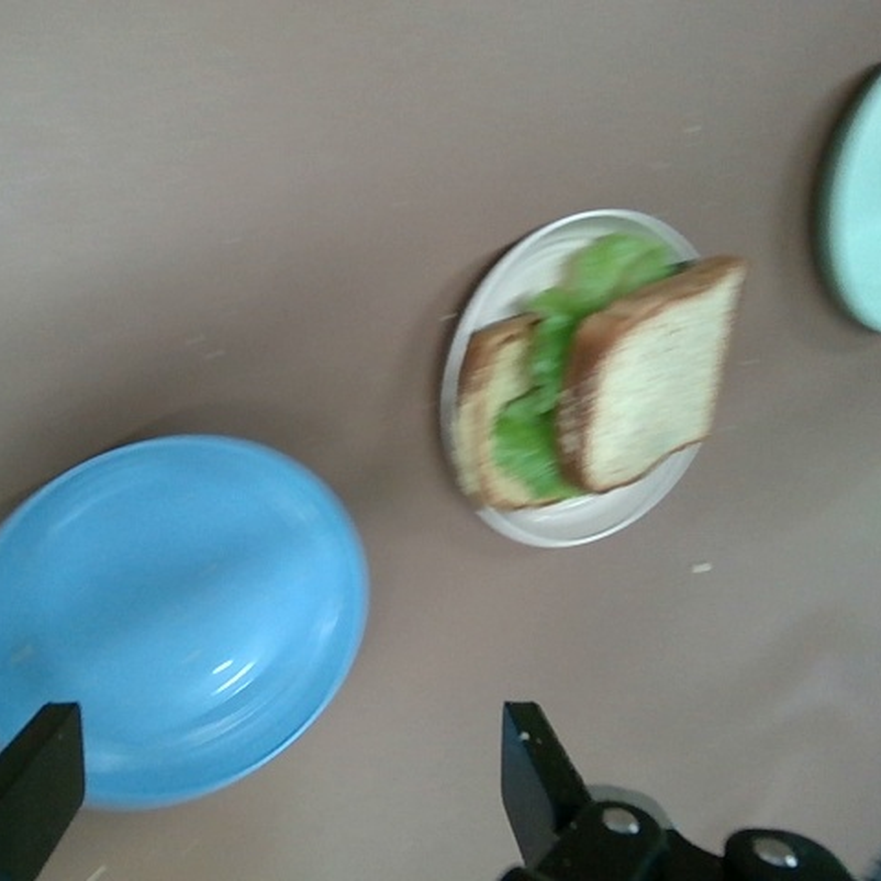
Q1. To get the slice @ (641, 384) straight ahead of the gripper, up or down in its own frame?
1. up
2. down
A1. 1

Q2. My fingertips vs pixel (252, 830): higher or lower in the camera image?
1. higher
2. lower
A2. 1

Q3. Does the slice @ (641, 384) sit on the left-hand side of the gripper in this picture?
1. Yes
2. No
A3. 2

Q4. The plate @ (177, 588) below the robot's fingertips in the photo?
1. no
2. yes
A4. 1

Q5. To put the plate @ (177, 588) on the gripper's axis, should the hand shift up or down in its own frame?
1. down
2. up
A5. 1

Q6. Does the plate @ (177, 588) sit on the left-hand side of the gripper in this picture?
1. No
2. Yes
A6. 2

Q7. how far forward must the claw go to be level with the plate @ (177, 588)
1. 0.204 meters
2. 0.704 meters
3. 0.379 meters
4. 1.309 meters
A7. 1

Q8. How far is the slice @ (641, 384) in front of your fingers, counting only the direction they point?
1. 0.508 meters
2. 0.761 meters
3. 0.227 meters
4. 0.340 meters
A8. 3

